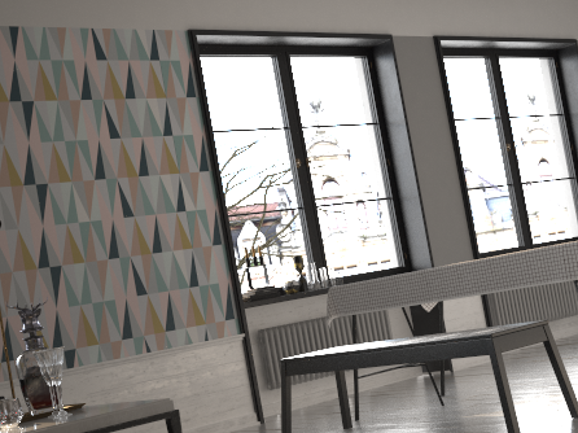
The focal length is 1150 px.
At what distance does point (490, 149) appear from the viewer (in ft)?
181

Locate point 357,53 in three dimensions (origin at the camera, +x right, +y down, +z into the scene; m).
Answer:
(0.53, -1.25, 8.85)

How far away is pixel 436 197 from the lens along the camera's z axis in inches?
348

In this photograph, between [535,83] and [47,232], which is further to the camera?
[535,83]

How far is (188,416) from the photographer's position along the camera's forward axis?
23.7ft

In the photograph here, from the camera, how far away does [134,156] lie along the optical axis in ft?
24.0

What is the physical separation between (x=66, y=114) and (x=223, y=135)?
38997mm

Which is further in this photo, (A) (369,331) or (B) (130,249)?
(A) (369,331)

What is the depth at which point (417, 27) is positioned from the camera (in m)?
9.02

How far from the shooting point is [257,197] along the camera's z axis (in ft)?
152

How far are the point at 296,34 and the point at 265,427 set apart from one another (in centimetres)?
280

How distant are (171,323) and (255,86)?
40519 millimetres

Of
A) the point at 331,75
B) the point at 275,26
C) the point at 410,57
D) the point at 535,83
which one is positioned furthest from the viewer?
the point at 535,83

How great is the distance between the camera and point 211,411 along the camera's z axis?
733 centimetres

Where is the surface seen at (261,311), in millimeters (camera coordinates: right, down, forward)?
(-188, 662, 8033)

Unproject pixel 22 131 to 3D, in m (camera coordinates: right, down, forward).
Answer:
(-1.53, -0.49, 6.90)

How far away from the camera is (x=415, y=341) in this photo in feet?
17.5

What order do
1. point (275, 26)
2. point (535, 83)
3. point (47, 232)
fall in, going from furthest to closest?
point (535, 83) → point (275, 26) → point (47, 232)

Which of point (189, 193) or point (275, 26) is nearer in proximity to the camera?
point (189, 193)

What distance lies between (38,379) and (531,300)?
245 inches

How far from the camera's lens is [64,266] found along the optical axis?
6.91 m

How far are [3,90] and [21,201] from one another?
25.8 inches

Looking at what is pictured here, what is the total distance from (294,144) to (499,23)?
2444mm
